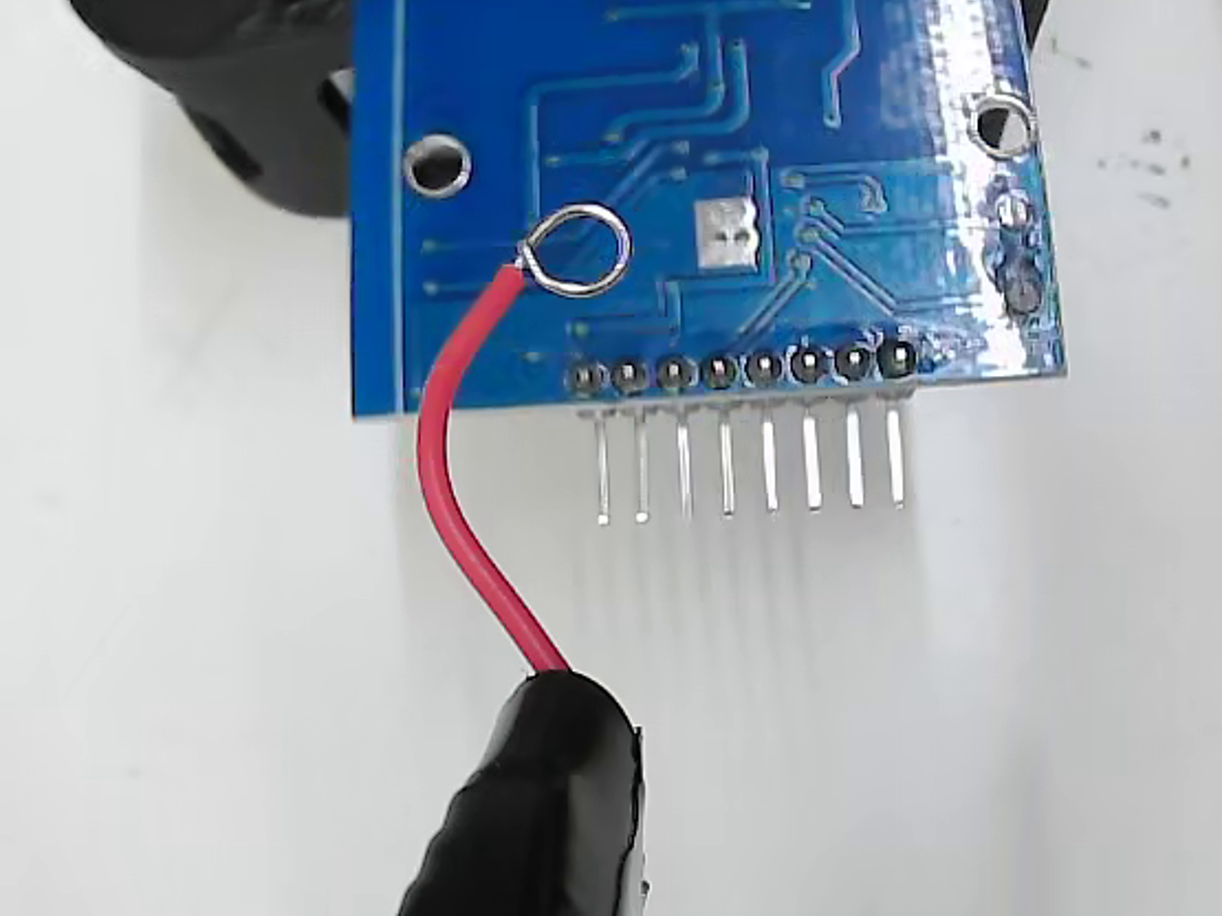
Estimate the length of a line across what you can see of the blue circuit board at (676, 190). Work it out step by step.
True size ≈ 8.7 cm
Opposite edges: (351, 190), (1044, 190)
Apparent size = 1044 − 351 = 693 px
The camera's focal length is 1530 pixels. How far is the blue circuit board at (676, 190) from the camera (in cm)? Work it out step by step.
Depth = focal length × true size / apparent size = 1530 × 8.7 / 693 = 19.2 cm
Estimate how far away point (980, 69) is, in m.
0.189
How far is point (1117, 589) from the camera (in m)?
0.251
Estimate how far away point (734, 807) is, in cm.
24.7
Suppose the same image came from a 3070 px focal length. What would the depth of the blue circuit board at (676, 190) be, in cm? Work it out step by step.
Depth = focal length × true size / apparent size = 3070 × 8.7 / 693 = 38.5 cm
